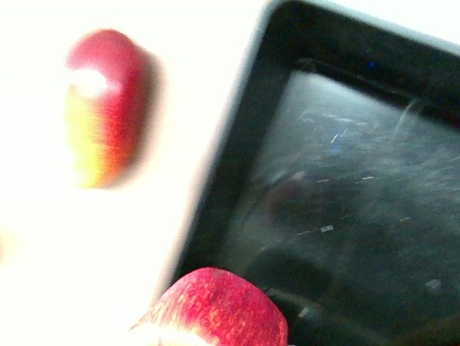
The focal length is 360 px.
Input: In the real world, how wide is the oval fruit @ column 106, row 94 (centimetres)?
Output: 5.3 centimetres.
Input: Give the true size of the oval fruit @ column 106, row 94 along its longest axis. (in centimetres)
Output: 10.8 centimetres.
